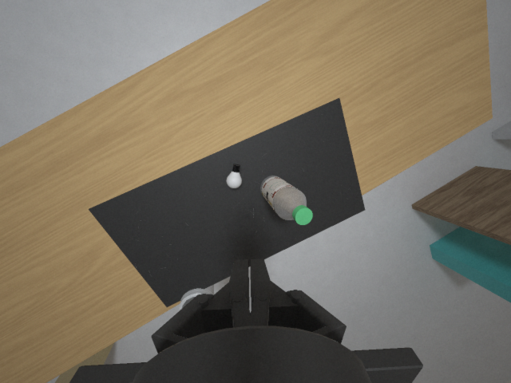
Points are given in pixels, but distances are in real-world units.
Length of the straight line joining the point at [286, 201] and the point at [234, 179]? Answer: approx. 14.0 centimeters
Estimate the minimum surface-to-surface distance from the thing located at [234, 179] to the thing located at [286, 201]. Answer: approx. 5.2 centimeters
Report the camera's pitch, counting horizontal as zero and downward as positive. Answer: approx. 71 degrees
